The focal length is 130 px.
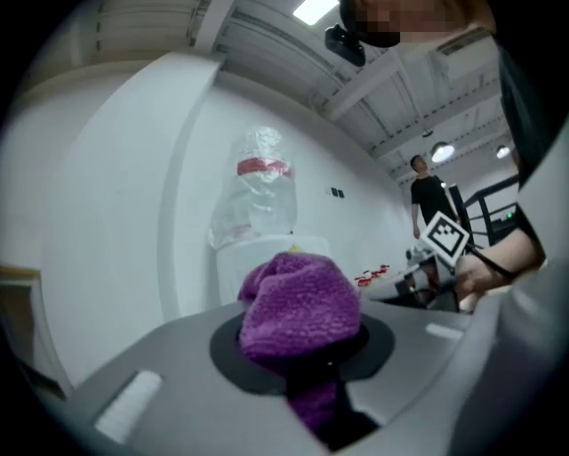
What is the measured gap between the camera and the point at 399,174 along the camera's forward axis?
3302 mm

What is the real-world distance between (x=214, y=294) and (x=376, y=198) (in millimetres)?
2482

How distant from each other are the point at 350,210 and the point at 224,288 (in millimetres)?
1399

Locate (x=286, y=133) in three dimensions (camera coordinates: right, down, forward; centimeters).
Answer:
(-4.2, -89.4, 116.1)

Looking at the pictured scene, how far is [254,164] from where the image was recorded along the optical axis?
38.7 cm

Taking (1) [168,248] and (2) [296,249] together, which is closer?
(2) [296,249]

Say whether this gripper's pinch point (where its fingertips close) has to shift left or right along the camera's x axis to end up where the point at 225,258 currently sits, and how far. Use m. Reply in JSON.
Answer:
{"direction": "left", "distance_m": 0.176}

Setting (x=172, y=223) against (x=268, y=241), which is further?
(x=172, y=223)

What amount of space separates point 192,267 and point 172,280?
3.97 inches

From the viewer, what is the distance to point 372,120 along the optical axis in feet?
6.20

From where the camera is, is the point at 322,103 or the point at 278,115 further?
the point at 322,103

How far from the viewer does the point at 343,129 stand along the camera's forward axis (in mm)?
2087

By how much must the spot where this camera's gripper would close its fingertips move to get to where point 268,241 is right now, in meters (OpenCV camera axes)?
(-0.057, -0.017, 0.174)

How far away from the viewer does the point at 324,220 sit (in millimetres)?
1092

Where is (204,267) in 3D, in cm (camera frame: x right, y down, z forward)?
(-38.3, 19.1, 52.2)

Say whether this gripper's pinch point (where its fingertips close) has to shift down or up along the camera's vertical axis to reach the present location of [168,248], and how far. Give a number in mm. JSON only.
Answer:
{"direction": "down", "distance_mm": 45}

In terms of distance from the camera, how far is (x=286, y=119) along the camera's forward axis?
1238 mm

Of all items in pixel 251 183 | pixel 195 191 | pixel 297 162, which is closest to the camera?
pixel 251 183

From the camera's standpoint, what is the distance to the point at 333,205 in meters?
1.24

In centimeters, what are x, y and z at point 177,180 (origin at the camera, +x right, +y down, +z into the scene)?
(-56.8, -22.2, 53.4)

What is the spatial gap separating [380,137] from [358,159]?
3.704 ft

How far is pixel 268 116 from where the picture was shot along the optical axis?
1.09m

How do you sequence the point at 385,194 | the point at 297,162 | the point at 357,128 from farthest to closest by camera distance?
the point at 385,194 → the point at 357,128 → the point at 297,162

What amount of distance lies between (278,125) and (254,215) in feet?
4.02

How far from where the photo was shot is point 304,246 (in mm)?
344

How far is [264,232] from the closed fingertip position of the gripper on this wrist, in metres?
0.28

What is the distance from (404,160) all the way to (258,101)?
13.365 feet
